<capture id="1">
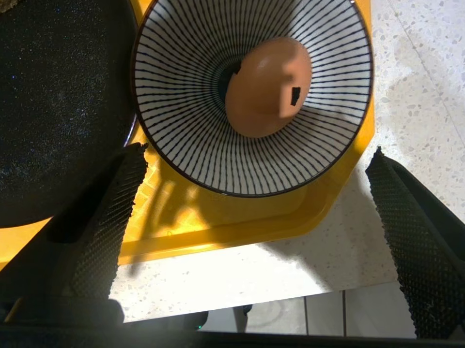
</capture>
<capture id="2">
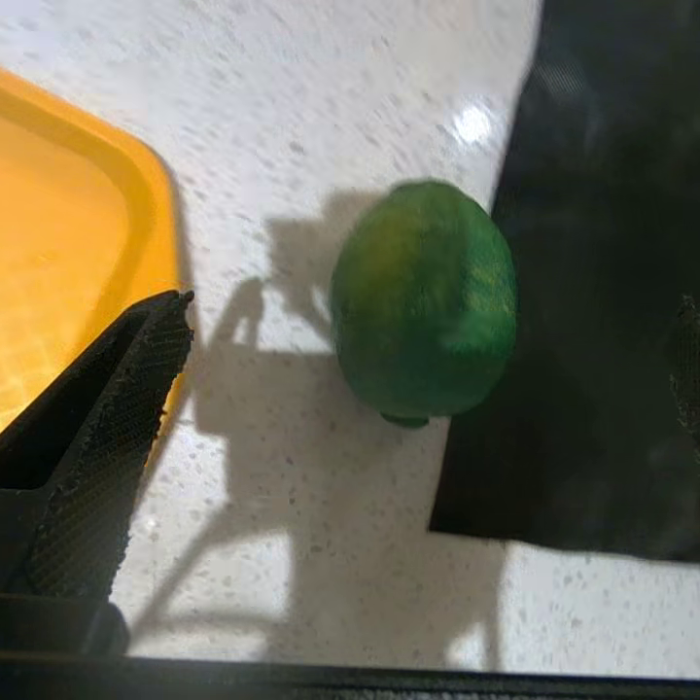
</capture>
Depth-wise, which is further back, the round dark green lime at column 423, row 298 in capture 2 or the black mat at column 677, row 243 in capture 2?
the black mat
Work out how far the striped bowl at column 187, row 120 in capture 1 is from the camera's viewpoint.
around 0.179 meters
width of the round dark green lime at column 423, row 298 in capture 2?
around 0.063 meters
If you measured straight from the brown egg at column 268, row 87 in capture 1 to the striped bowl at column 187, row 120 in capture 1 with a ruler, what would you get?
around 0.049 meters
